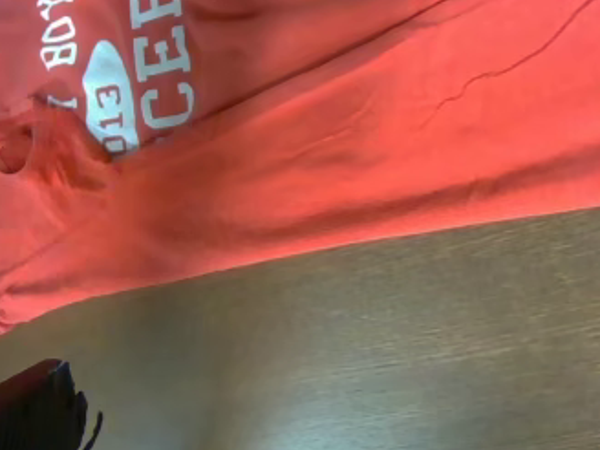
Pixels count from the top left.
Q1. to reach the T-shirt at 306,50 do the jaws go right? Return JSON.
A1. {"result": false}

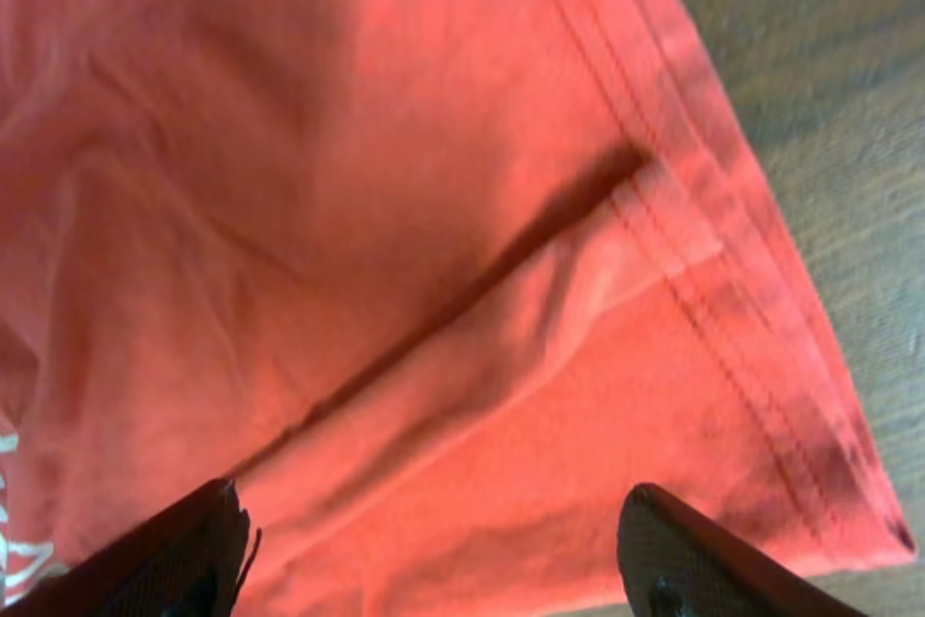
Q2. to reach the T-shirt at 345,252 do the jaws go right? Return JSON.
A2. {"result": false}

